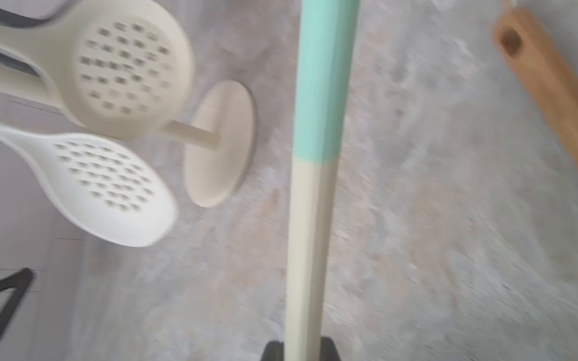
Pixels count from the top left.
Question: What's the distance to pixel (463, 332) from the camera position? Reply in plain English.
Answer: In this image, the depth of pixel (463, 332) is roughly 20.1 centimetres.

Question: What's the distance from my viewpoint to pixel (226, 77)? Reply in plain English.
Answer: The distance from the camera to pixel (226, 77) comes out to 43.6 centimetres.

Question: Depth of pixel (125, 293) from the viewer? Reply in plain English.
Answer: The range from the camera to pixel (125, 293) is 54.9 centimetres.

Question: How far off is pixel (171, 78) from whoever took this picture? Reply in plain English.
Answer: The estimated depth of pixel (171, 78) from the camera is 29.2 centimetres.

Question: How far back from the lens is pixel (74, 51)? Reply in plain English.
Answer: Pixel (74, 51) has a depth from the camera of 26.7 centimetres.

